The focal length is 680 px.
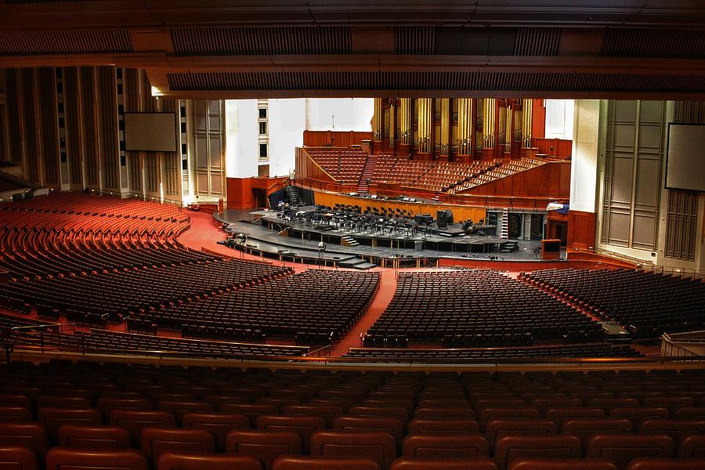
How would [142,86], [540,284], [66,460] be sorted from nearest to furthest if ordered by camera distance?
[66,460], [540,284], [142,86]

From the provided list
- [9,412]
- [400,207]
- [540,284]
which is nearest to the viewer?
[9,412]

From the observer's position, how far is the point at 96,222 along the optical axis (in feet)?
89.8

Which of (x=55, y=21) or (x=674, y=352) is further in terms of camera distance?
(x=674, y=352)

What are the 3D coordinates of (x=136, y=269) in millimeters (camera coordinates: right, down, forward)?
(-6268, 1012, 19625)

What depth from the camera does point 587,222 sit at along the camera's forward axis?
78.4ft

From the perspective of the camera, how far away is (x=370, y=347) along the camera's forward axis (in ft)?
42.5

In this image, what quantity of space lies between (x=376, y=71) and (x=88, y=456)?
945cm

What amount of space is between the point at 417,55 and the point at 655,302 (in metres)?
9.31

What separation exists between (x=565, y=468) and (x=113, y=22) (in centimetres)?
956

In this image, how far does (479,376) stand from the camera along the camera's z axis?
786 cm

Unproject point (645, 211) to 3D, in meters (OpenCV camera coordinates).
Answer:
(9.71, -0.79, 22.42)

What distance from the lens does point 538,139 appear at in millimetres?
30062

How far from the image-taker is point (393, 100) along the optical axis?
110 feet

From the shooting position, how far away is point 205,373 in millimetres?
7586

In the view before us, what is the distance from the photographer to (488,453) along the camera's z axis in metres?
3.34

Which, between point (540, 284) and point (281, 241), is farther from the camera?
point (281, 241)

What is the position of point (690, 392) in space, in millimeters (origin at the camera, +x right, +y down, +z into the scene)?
(3228, 1507, 6453)

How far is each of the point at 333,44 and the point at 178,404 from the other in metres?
7.41

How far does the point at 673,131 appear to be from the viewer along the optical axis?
2062 centimetres

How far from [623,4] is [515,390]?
5745mm

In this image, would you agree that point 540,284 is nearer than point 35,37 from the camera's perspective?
No

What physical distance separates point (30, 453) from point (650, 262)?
874 inches
